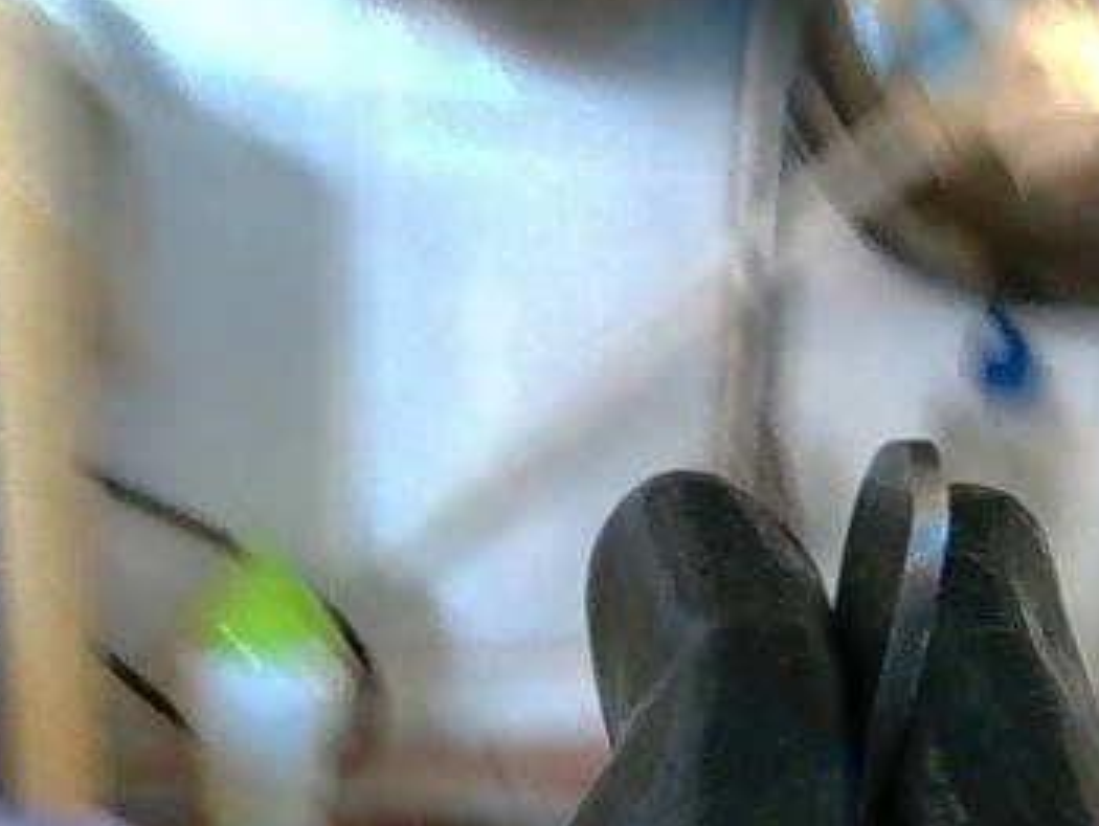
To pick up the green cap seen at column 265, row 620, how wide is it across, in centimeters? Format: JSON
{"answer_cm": 4.1}
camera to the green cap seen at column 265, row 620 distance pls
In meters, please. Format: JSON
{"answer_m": 0.442}
